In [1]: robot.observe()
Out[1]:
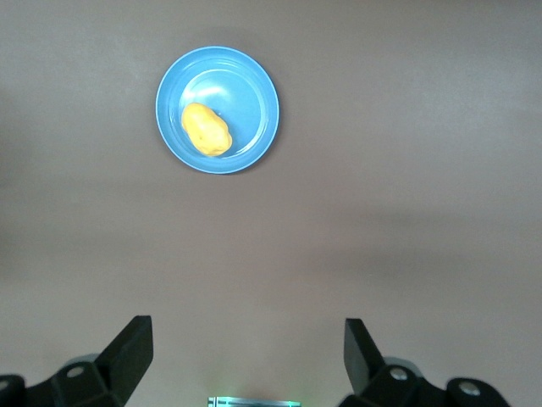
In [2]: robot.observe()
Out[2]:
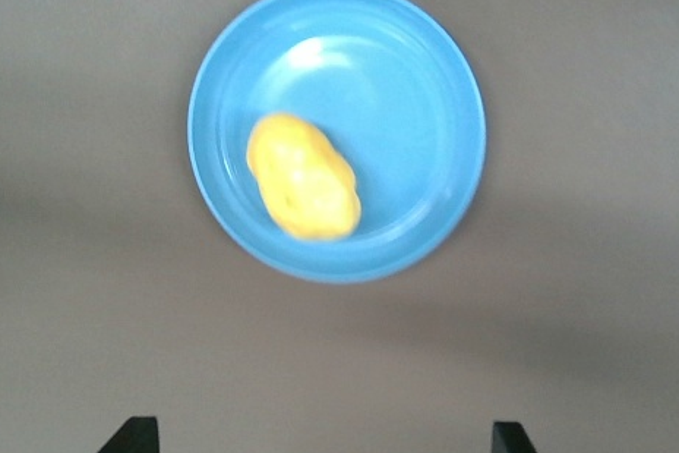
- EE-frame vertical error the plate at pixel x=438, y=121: 10.4 cm up
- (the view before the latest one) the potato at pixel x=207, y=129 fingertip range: 39.6 cm
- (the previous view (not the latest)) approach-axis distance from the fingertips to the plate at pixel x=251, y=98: 40.2 cm
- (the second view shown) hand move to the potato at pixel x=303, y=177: 2.8 cm to the left / 6.6 cm up / 20.1 cm forward
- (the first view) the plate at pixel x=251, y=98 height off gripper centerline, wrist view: 19.0 cm up
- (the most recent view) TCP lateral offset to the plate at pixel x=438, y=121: 6.1 cm to the right
